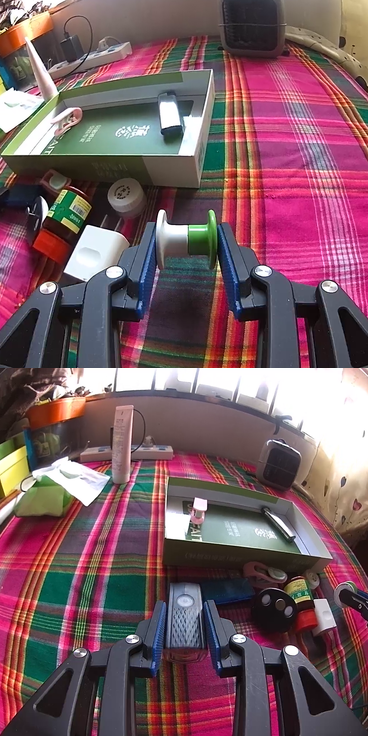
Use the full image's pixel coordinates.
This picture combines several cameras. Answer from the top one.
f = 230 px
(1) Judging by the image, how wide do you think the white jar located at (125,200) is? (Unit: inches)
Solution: 1.0 in
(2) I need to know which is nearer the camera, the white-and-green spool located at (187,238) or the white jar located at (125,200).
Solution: the white-and-green spool
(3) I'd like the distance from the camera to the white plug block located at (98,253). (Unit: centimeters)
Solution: 12.9 cm
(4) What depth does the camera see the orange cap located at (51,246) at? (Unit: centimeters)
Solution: 13.0 cm
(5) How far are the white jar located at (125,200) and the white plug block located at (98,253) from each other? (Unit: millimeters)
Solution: 44 mm
